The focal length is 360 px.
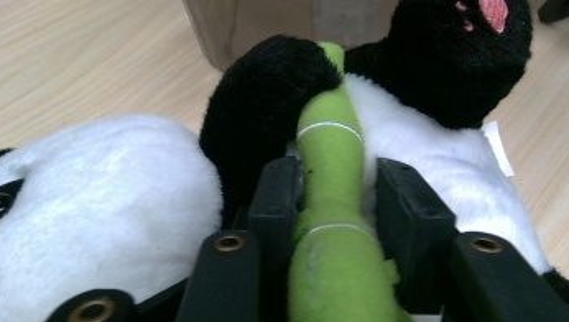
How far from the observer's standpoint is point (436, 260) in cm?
7.0

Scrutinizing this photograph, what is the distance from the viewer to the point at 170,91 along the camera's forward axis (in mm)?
241

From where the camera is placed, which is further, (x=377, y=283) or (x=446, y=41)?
(x=446, y=41)

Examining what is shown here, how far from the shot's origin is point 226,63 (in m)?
0.24

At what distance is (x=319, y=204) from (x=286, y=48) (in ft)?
0.17

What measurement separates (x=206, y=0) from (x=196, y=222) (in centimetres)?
13.6

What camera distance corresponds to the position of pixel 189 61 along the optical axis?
253 mm

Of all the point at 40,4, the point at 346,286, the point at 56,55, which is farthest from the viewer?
the point at 40,4

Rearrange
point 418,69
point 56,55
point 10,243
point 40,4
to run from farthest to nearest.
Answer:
point 40,4 > point 56,55 > point 418,69 > point 10,243

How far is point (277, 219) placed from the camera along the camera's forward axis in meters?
0.07

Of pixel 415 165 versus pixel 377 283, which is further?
pixel 415 165

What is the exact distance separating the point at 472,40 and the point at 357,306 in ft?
0.27

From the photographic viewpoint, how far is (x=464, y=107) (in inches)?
4.25

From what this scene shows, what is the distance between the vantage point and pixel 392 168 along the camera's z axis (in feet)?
0.29

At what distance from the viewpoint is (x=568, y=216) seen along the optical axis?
0.648 feet

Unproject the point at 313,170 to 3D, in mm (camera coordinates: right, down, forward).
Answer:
(7, 2, 84)

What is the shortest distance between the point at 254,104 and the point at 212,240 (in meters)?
0.05

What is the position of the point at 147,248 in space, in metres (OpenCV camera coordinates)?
(-0.033, 0.021, 0.088)

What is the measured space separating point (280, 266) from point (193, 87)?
19.5 centimetres

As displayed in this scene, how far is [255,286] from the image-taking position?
0.06 metres

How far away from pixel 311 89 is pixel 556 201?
189 millimetres

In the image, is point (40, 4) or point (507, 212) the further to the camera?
point (40, 4)

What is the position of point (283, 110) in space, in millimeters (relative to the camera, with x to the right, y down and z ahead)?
(0, -14, 104)
